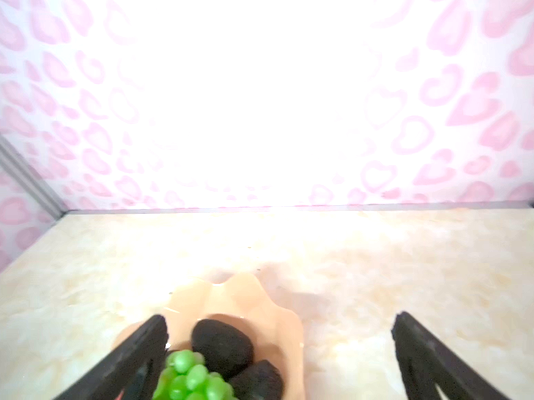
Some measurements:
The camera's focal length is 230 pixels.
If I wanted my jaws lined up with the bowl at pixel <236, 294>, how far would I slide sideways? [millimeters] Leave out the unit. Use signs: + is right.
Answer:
-58
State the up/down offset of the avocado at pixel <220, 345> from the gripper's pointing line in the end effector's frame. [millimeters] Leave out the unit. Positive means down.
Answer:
+199
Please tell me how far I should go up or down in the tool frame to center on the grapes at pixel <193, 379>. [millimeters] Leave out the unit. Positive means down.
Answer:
+169
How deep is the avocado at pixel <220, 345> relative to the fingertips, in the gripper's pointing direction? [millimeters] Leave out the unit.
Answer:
115
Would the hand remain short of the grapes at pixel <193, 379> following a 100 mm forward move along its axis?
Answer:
No.
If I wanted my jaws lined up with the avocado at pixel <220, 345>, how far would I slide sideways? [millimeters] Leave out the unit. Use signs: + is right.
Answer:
-70
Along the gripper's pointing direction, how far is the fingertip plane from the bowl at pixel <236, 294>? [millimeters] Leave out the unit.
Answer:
176
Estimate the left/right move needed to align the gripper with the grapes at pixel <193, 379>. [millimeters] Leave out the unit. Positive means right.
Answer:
-82
